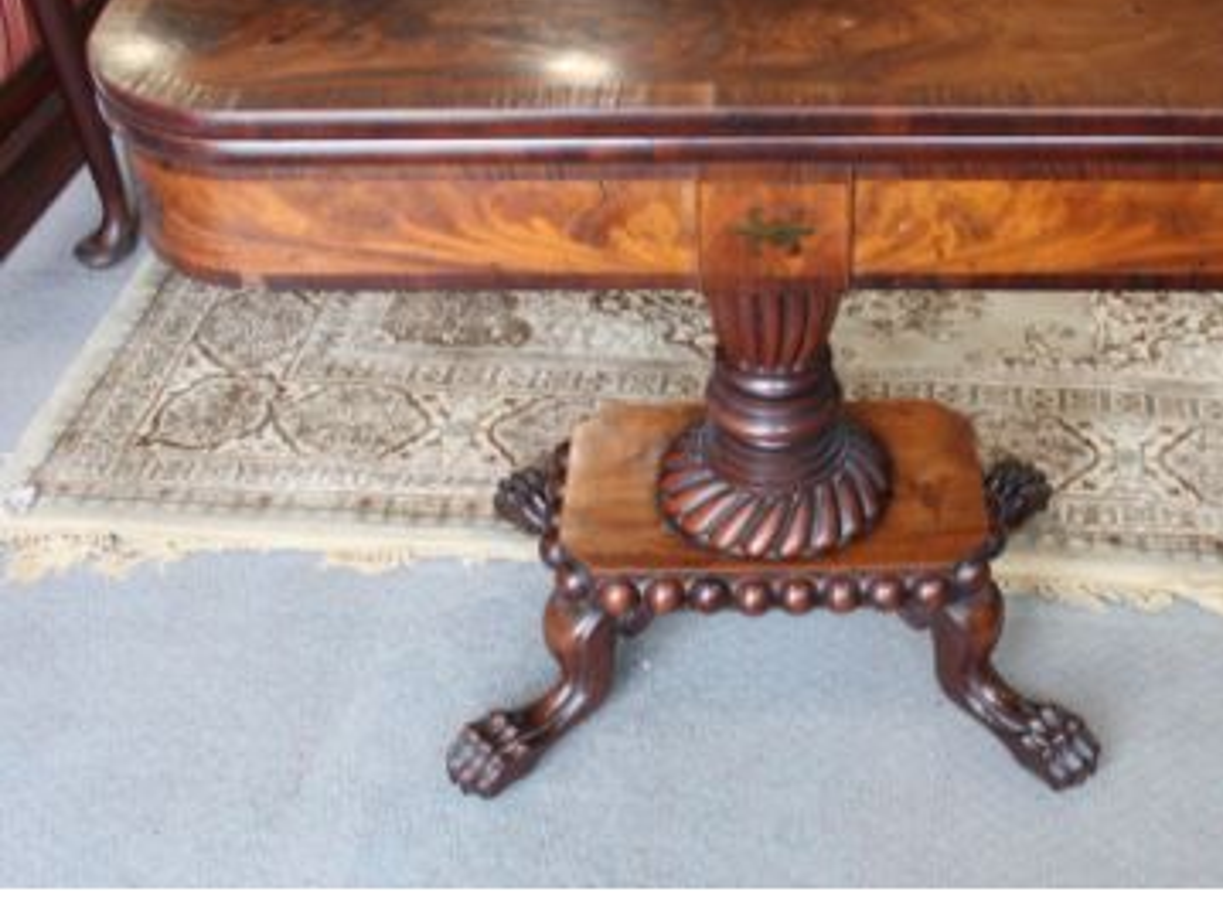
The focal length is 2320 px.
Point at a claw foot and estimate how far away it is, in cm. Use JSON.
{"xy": [492, 754], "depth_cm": 191.7}
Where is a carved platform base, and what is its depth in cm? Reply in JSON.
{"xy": [679, 573], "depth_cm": 188.0}
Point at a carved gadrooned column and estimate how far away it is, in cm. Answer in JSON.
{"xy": [775, 379], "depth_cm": 184.2}
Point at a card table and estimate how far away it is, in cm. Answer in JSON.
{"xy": [768, 171], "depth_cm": 154.1}
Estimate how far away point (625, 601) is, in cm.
188.1
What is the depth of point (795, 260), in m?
1.583
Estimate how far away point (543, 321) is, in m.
2.433
